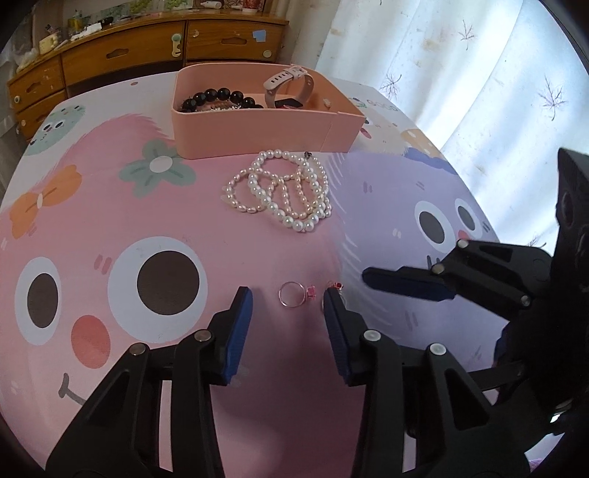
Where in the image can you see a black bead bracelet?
(217, 97)

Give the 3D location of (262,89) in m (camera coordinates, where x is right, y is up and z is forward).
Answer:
(-0.036, 0.189, 0.259)

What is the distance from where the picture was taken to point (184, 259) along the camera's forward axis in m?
0.133

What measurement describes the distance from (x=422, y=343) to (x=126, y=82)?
0.505m

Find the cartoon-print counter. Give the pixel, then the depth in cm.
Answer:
[110,206], 13.5 cm

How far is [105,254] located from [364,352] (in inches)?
6.42

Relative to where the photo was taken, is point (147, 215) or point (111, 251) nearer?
point (111, 251)

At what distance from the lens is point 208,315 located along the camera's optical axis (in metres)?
0.119

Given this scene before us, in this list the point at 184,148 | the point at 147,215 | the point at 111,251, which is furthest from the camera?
the point at 184,148

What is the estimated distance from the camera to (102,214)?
130 mm

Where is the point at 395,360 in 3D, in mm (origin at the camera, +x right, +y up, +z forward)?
(36, -44, 62)

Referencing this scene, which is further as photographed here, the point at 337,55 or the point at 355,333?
the point at 337,55

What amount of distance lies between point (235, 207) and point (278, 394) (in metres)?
0.129

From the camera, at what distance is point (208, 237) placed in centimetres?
14.5

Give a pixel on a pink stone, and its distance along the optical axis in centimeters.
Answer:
(293, 294), 13.9 centimeters

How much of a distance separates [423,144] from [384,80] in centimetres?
21.0

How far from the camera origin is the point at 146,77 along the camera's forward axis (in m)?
0.249

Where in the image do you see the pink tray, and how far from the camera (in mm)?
(258,132), 178 mm

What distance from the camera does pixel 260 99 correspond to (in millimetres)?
254

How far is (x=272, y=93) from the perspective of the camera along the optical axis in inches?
8.28

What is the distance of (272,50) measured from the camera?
0.630 metres

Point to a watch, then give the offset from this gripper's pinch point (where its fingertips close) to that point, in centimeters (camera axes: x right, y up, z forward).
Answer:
[291, 86], offset (0.3, 23.5, 13.7)
